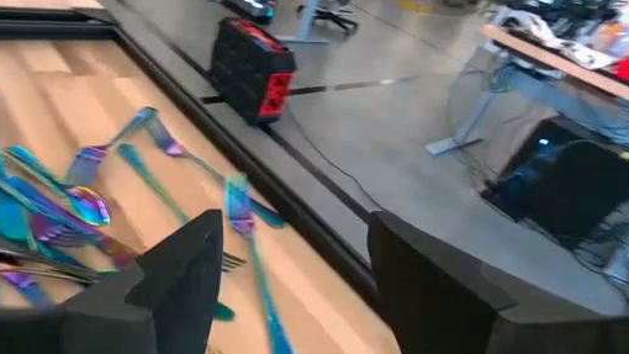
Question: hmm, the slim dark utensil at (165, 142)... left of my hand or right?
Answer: Looks like left.

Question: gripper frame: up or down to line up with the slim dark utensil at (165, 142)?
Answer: It's down in the gripper's frame.

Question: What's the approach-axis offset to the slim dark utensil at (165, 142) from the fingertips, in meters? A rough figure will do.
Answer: Around 0.34 meters forward.

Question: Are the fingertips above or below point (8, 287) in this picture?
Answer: The fingertips appear above point (8, 287) in the picture.

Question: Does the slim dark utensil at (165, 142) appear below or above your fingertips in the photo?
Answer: In the photo, the slim dark utensil at (165, 142) is above the fingertips.

